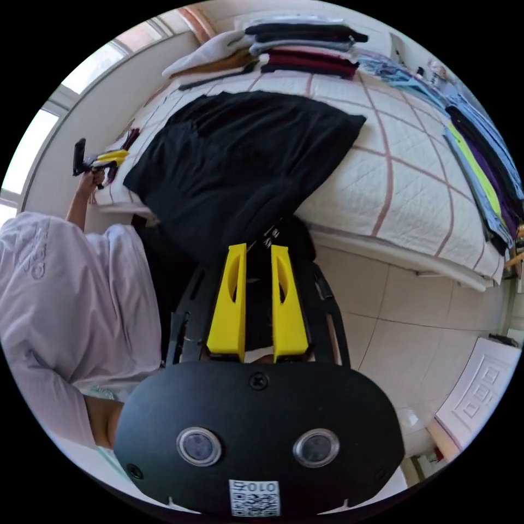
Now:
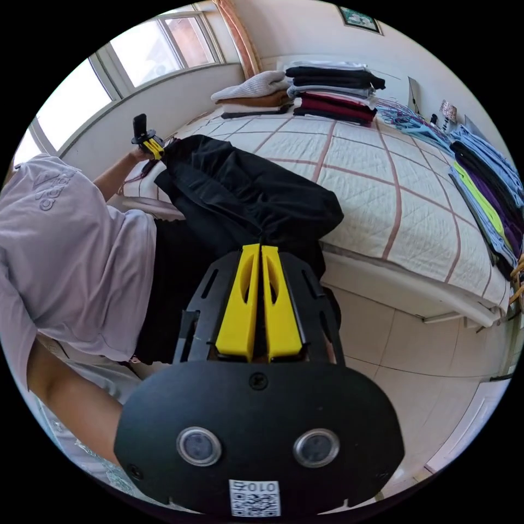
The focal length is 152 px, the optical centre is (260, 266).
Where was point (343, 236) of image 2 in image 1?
[331, 217]
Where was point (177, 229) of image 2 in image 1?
[161, 238]
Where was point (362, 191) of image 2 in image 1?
[350, 167]
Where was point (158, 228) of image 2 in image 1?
[144, 241]
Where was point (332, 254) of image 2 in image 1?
[320, 232]
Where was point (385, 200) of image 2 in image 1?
[375, 175]
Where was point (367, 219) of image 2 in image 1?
[356, 199]
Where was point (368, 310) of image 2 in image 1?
[363, 267]
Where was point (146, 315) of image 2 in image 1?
[161, 327]
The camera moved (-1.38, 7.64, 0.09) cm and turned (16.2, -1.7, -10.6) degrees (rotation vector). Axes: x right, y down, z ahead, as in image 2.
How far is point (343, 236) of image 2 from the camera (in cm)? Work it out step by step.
Same point in image 1: (331, 217)
Lens distortion: too large to triangulate
Depth by eye ≈ 30.2 cm
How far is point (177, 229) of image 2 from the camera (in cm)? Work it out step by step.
Same point in image 1: (161, 238)
Lens distortion: too large to triangulate
Depth by eye ≈ 35.0 cm
